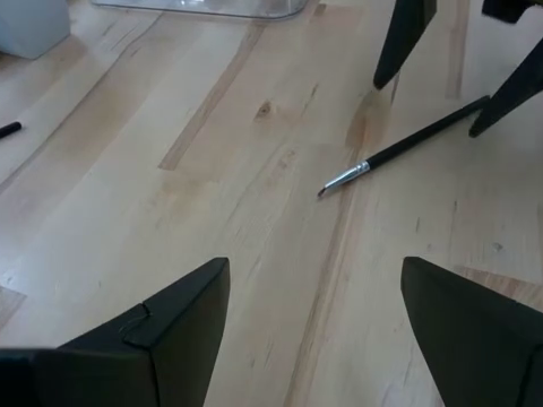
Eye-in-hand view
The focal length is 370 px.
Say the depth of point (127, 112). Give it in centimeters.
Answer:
Around 26.4 centimeters.
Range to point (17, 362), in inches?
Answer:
1.4 inches, roughly.
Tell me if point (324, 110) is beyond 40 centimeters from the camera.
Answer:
No
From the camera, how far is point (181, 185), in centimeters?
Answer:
Roughly 21.8 centimeters.
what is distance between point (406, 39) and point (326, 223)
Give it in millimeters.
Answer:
roughly 108 millimeters
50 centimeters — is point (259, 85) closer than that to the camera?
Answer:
Yes
